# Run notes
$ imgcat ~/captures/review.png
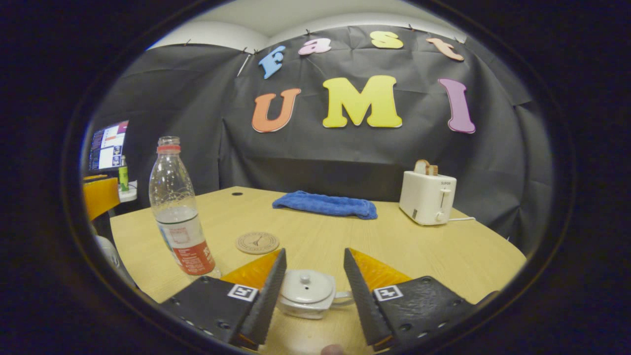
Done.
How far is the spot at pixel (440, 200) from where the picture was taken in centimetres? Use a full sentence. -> In camera coordinates, the spot at pixel (440, 200) has a depth of 32.4 centimetres.
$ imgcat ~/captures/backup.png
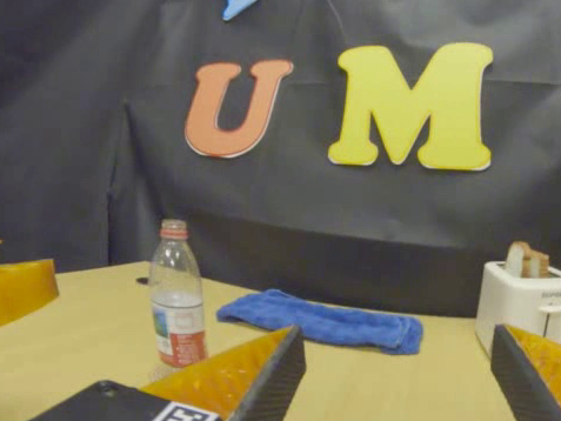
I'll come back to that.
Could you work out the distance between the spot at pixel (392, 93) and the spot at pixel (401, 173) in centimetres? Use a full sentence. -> The vector from the spot at pixel (392, 93) to the spot at pixel (401, 173) has a length of 19.4 centimetres.
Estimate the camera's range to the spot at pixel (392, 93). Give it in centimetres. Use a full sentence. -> The z-distance from the camera to the spot at pixel (392, 93) is 71.1 centimetres.
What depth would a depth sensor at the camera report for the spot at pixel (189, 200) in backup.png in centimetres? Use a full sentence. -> The depth at the spot at pixel (189, 200) in backup.png is 95.1 centimetres.
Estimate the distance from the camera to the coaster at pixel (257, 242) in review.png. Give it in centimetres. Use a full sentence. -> The distance between the lens and the coaster at pixel (257, 242) in review.png is 27.1 centimetres.
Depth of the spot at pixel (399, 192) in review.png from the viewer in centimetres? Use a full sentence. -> The depth at the spot at pixel (399, 192) in review.png is 57.1 centimetres.
